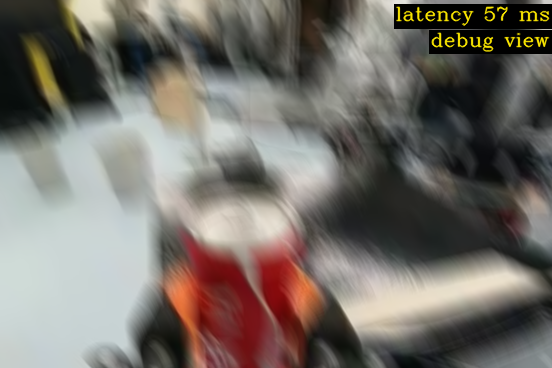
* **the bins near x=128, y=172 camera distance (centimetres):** 207.6
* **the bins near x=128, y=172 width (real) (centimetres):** 28.3
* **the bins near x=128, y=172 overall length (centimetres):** 46.5
